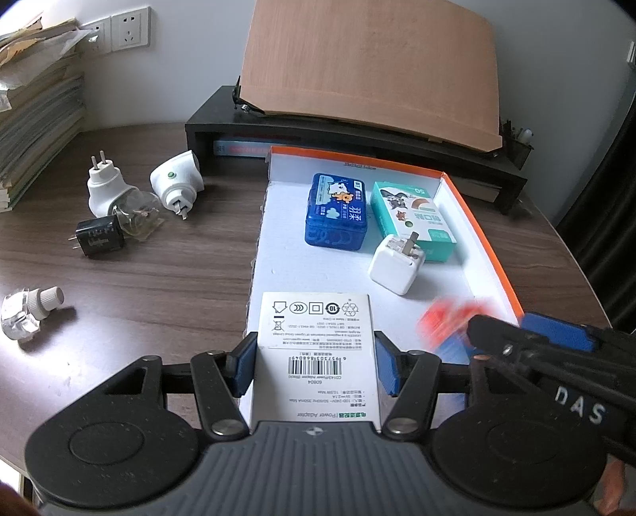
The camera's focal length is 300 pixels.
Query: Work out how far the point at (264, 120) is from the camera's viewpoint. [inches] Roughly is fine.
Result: 12 in from the camera.
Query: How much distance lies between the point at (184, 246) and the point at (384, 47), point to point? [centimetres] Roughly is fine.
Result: Roughly 37 cm in a straight line.
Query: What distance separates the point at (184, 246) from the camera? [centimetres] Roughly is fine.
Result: 27 cm or so.
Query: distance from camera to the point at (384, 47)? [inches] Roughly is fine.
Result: The depth is 12 in.
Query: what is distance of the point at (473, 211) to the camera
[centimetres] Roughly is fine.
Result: The camera is 40 cm from the point at (473, 211).
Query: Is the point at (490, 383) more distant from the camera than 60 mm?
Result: Yes.
